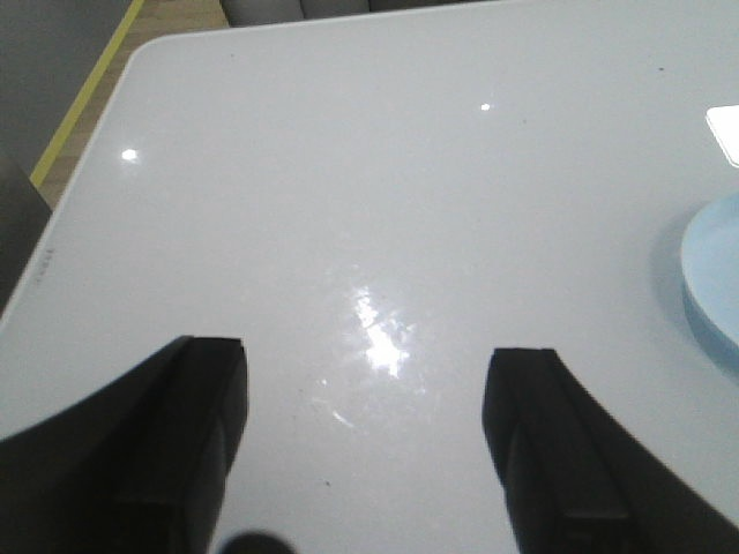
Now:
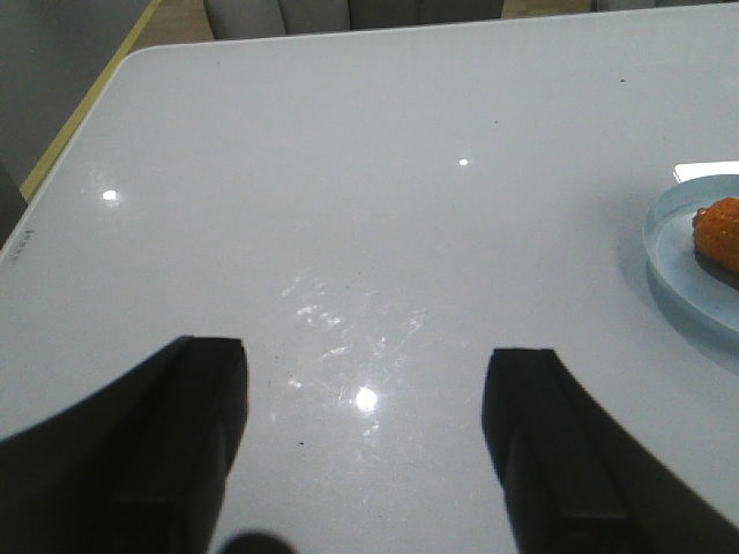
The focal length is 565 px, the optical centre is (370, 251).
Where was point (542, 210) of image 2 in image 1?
[572, 224]
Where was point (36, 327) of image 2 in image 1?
[65, 357]
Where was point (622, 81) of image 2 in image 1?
[659, 69]
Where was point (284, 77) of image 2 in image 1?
[300, 70]
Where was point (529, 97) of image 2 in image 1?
[558, 89]
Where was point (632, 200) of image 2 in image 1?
[668, 211]
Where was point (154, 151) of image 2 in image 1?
[170, 159]
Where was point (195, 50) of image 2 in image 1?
[206, 39]
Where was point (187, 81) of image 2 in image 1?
[200, 76]
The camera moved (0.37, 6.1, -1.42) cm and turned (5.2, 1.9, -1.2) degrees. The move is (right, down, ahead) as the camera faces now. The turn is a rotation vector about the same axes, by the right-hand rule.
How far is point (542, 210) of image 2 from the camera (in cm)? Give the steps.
In image 1: (572, 224)
Lens distortion: small
Without the rotation = (572, 224) rotated by (-5.2, -1.9, 1.2) degrees = (551, 279)
Parallax in y = 279 − 210 = 69 px
Pixels from centre = 279 − 251 = 28 px
Depth = (focal length × move down − pixels from centre × move ahead) ÷ parallax = (565 × 6.1 − 28 × (-1.42)) ÷ 69 = (3446.5 − (-39.76)) ÷ 69 = 3486.26 ÷ 69 = 50.5 cm
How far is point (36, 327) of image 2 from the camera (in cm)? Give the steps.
In image 1: (65, 357)
Lens distortion: small
Without the rotation = (65, 357) rotated by (-5.2, -1.9, 1.2) degrees = (31, 407)
Parallax in y = 407 − 327 = 80 px
Pixels from centre = 407 − 251 = 156 px
Depth = (focal length × move down − pixels from centre × move ahead) ÷ parallax = (565 × 6.1 − 156 × (-1.42)) ÷ 80 = (3446.5 − (-221.52)) ÷ 80 = 3668.02 ÷ 80 = 45.9 cm
